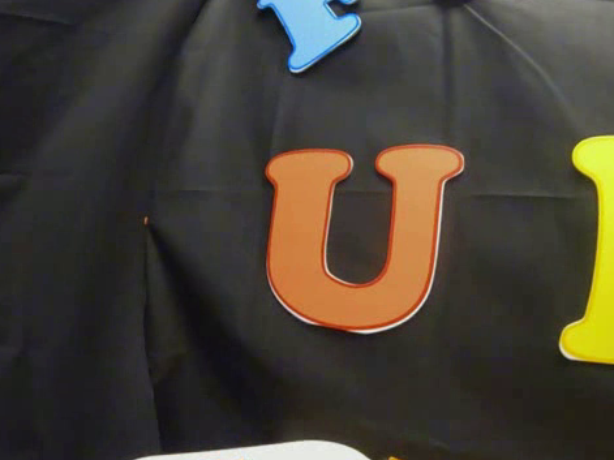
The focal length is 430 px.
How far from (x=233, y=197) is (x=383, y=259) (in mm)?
305

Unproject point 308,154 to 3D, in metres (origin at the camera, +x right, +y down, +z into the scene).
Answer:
(0.001, -0.139, 0.660)

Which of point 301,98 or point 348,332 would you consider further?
point 301,98

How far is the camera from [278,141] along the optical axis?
0.708 metres

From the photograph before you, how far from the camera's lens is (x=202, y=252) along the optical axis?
28.18 inches

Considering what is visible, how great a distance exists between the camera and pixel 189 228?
73.6 centimetres

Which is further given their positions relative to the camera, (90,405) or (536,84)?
(90,405)

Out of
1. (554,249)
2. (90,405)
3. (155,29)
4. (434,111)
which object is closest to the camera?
(554,249)

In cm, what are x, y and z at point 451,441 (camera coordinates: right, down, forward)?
(18.9, 30.4, 44.9)

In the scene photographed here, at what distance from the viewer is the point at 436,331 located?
489mm

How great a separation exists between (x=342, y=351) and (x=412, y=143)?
34.6 centimetres

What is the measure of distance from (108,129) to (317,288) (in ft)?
1.767

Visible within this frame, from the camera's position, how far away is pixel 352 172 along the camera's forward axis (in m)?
0.608

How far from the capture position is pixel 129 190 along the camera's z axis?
0.766 metres

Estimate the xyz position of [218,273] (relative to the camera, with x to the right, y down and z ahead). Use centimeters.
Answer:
(-15.2, 8.0, 69.7)

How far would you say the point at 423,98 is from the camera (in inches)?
22.16

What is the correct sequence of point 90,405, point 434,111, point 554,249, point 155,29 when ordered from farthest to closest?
point 155,29, point 90,405, point 434,111, point 554,249

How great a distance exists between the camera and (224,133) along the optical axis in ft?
2.478

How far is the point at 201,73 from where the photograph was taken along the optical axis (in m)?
0.813

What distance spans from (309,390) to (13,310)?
55.3 cm

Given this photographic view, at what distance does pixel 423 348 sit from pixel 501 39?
51.2 centimetres

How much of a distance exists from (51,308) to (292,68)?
659 millimetres

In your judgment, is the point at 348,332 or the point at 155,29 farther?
the point at 155,29
